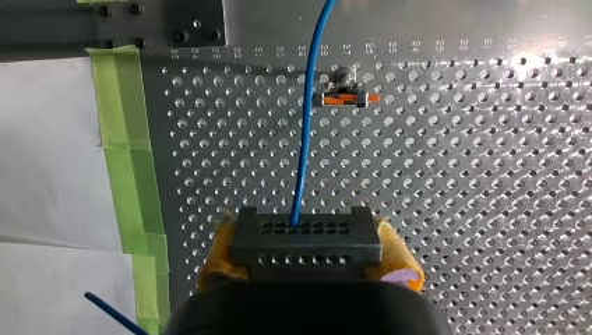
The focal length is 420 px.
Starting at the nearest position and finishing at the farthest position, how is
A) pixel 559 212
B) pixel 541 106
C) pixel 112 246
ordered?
pixel 541 106
pixel 559 212
pixel 112 246

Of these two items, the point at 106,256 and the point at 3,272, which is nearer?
the point at 106,256

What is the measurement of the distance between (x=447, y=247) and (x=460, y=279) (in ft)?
0.126

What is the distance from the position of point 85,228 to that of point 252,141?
214 millimetres

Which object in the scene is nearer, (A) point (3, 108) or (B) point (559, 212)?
(B) point (559, 212)

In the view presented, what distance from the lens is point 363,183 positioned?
0.414 metres

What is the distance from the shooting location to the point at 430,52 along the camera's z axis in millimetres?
368

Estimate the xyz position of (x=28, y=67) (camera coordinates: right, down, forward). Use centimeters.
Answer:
(-26.4, -11.0, 41.4)

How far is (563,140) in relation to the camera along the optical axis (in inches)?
14.88

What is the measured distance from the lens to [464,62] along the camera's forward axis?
367 mm

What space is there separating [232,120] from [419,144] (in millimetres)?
179

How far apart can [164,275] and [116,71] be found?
0.221 metres

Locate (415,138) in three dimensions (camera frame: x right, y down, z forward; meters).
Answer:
(0.110, -0.038, 0.392)

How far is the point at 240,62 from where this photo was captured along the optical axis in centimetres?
38.9

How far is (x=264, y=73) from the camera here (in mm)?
390

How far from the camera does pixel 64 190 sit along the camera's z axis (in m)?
0.451

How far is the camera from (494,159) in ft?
1.278

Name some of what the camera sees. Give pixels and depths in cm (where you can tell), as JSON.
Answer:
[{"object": "orange-levered clip", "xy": [346, 97], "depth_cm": 23.2}, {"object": "blue cable", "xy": [307, 126]}]
